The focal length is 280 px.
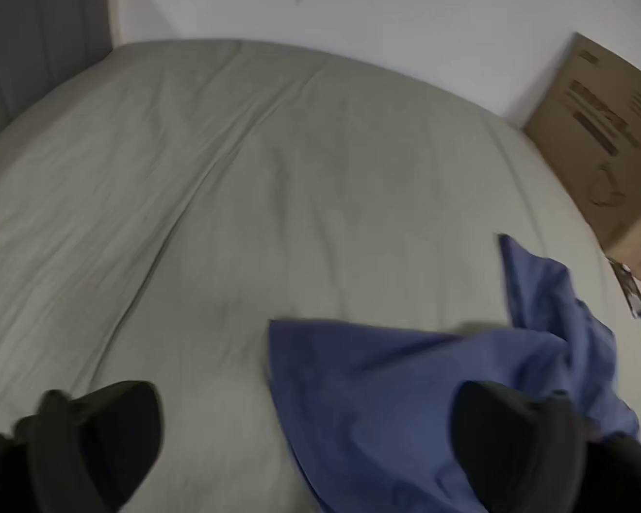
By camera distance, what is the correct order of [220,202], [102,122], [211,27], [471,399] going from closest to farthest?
[471,399] < [220,202] < [102,122] < [211,27]

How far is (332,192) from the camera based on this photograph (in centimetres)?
28.7

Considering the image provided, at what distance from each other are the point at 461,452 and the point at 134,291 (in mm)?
223

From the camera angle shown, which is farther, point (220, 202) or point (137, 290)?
point (220, 202)

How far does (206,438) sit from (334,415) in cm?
8.6

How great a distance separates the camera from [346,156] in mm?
332

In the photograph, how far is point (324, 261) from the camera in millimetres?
237

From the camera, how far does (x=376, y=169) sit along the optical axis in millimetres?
331

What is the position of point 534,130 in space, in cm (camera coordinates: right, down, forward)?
(81.7, -47.2, 77.1)

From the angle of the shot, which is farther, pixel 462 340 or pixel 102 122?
pixel 102 122

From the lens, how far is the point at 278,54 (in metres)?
0.525

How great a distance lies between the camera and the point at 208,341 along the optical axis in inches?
6.95

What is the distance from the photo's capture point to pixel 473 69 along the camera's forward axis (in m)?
0.691

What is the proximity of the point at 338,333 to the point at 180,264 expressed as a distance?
0.445 ft

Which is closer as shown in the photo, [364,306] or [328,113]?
[364,306]

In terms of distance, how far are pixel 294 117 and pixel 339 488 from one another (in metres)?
0.418

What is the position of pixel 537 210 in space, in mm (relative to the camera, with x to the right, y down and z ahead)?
(415, -87, 418)

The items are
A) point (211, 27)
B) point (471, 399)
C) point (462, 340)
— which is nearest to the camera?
point (471, 399)

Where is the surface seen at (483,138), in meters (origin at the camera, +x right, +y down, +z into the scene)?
(0.371, -0.265, 0.522)

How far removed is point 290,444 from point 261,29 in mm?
953

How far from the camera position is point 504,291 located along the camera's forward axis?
10.81 inches

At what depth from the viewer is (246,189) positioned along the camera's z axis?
0.860ft

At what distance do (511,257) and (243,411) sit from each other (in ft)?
1.159
